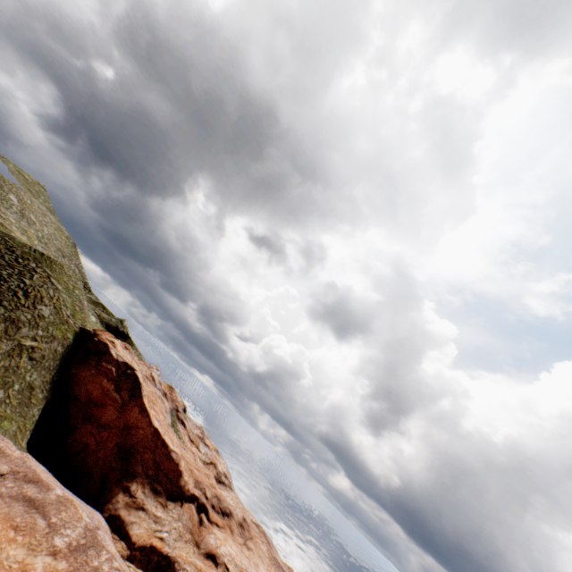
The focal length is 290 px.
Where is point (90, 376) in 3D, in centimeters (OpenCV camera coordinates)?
(-2341, 1087, 3428)

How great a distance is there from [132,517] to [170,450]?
7.46 meters

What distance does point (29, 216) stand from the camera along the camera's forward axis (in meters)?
56.4

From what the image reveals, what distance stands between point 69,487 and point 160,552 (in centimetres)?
1043

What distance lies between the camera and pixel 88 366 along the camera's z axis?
115 feet

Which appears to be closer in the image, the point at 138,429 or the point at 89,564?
the point at 89,564

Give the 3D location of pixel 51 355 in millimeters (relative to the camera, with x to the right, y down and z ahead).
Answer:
(-26071, 7697, 31781)

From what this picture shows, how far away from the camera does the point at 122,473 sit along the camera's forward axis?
100 feet

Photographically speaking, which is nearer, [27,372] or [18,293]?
[27,372]

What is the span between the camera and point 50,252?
190 feet

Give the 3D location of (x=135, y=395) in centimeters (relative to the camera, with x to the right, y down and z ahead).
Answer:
(-1838, 1336, 3491)

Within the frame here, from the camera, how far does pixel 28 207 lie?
57.4 metres

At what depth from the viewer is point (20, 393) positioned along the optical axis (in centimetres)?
2698

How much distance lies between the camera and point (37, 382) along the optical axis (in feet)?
95.7

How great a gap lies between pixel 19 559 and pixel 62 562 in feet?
7.51

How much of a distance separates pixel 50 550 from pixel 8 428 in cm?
1331

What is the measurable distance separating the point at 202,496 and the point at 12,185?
218 feet

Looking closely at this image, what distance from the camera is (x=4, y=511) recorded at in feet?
55.1

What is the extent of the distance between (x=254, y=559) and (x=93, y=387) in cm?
3072

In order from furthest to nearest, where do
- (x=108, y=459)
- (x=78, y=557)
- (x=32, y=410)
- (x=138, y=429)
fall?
(x=138, y=429)
(x=108, y=459)
(x=32, y=410)
(x=78, y=557)

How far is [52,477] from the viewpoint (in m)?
24.9

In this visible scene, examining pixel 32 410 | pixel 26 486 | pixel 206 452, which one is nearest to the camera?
pixel 26 486

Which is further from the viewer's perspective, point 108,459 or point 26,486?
point 108,459
